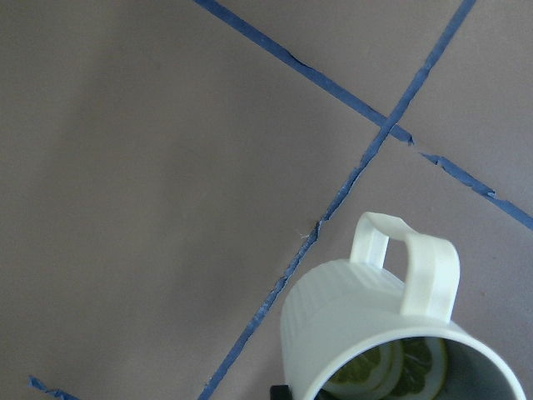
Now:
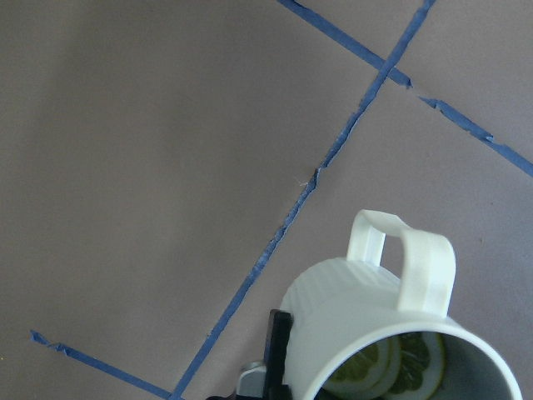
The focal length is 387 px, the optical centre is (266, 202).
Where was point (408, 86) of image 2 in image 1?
[410, 142]
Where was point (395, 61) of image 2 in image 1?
[396, 118]
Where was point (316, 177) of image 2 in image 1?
[318, 229]
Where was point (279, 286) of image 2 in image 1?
[279, 336]
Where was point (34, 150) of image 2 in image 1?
[40, 199]
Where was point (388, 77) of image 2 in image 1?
[390, 134]
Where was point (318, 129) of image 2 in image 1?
[320, 183]
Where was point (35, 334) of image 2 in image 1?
[33, 380]
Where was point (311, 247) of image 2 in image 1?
hidden
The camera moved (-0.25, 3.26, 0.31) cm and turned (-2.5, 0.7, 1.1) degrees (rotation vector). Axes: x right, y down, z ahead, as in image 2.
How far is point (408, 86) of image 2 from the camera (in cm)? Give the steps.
In image 1: (410, 142)
Lens distortion: small
With the camera's turn undone = (410, 142) rotated by (2.5, -0.7, -1.1) degrees = (404, 122)
Parallax in y = 122 - 86 = 36 px
Pixels from centre = 122 - 202 = -80 px
Depth = (focal length × move down - pixels from centre × move ahead) / parallax = (387 × 3.26 - (-80) × 0.31) / 36 = (1261.62 - (-24.8)) / 36 = 1286.42 / 36 = 35.7 cm
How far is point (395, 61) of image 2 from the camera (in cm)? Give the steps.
In image 1: (396, 118)
Lens distortion: small
With the camera's turn undone = (396, 118) rotated by (2.5, -0.7, -1.1) degrees = (390, 98)
Parallax in y = 98 - 61 = 37 px
Pixels from centre = 98 - 202 = -104 px
Depth = (focal length × move down - pixels from centre × move ahead) / parallax = (387 × 3.26 - (-104) × 0.31) / 37 = (1261.62 - (-32.24)) / 37 = 1293.86 / 37 = 35.0 cm
